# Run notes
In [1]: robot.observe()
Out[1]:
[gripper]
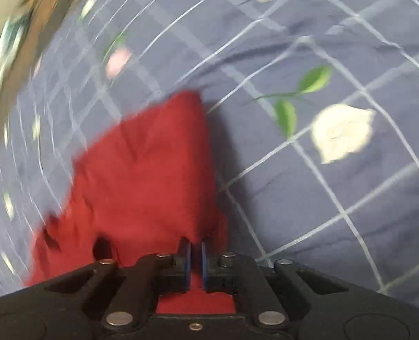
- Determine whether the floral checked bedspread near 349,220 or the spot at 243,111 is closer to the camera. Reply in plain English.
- The floral checked bedspread near 349,220 is in front.
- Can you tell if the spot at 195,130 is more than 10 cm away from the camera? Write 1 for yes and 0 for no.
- 1
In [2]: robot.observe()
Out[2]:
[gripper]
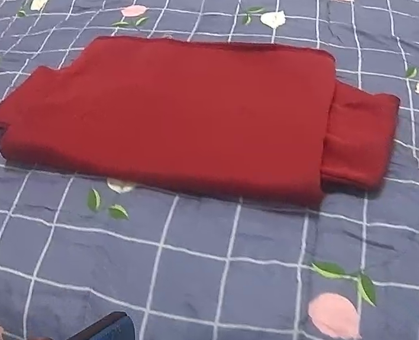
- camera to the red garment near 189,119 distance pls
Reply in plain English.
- Maybe 53.6 cm.
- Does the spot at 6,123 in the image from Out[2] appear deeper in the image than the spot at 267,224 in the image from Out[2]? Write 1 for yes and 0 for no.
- 1
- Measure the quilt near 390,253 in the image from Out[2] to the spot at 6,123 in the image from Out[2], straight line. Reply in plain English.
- ~50.5 cm
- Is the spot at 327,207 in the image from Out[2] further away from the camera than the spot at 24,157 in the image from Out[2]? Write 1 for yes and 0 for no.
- 0
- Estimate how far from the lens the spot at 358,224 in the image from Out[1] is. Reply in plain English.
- Close to 14.9 cm.
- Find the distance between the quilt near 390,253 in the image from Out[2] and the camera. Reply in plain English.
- Depth: 40.4 cm.
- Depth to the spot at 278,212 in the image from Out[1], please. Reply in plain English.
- About 17.9 cm.
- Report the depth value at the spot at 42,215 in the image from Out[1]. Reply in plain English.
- Estimated at 37.1 cm.
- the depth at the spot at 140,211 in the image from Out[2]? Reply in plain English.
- The spot at 140,211 in the image from Out[2] sits about 47.4 cm away.
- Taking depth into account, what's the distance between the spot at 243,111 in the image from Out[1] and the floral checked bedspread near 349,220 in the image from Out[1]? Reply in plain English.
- I'd say 11.4 cm.
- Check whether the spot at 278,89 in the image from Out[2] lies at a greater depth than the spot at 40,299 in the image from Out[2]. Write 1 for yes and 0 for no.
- 1
